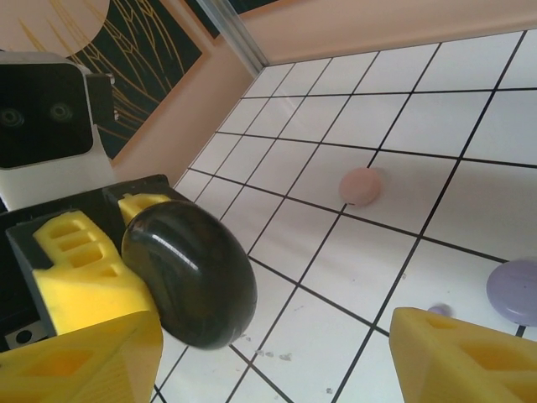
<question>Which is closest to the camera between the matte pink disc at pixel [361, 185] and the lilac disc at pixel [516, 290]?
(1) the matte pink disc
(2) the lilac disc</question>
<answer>2</answer>
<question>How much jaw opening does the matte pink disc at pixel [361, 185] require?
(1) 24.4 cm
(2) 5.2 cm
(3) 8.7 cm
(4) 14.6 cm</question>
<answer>2</answer>
